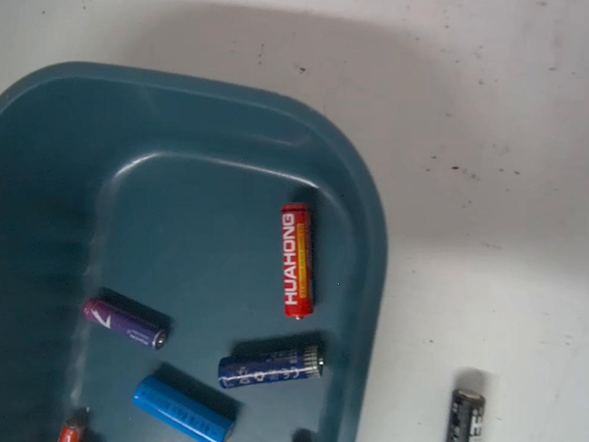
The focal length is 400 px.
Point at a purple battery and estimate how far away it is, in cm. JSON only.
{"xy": [101, 313], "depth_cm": 20.3}
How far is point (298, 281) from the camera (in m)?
0.183
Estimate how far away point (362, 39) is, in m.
0.192
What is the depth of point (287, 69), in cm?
19.8
